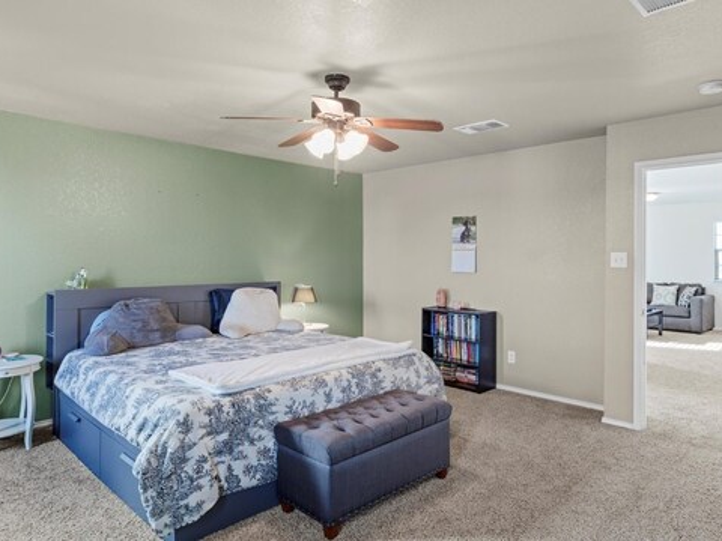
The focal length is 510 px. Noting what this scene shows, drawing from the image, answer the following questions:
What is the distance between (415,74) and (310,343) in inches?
86.0

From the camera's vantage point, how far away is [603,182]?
14.8 ft

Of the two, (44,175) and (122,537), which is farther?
(44,175)

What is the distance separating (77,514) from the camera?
2.84m

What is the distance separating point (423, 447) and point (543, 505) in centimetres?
72

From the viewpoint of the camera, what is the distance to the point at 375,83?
3.21m

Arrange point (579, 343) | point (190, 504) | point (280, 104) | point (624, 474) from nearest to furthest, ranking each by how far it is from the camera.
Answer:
point (190, 504)
point (624, 474)
point (280, 104)
point (579, 343)

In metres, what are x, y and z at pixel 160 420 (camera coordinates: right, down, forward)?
(-0.96, 0.72, 2.56)

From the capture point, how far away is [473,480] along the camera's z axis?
3073 millimetres

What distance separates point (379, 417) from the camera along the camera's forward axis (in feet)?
9.22

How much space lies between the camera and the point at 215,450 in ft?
8.44

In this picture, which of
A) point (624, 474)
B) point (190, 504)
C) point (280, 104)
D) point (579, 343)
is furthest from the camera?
point (579, 343)

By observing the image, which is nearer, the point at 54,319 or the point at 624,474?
the point at 624,474

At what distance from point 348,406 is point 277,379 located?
0.44 m

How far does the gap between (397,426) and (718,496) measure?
6.22 feet

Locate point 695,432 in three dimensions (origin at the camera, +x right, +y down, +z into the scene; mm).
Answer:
(2610, 1261, 3824)

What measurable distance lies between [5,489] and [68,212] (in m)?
2.15

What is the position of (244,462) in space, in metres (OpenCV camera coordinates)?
(-0.59, 0.98, 2.67)

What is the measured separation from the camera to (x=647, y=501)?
2.77 meters

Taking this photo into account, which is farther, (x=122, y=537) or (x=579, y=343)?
(x=579, y=343)

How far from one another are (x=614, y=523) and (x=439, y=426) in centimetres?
103

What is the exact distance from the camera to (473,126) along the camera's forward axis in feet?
13.9

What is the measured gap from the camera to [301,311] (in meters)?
6.01
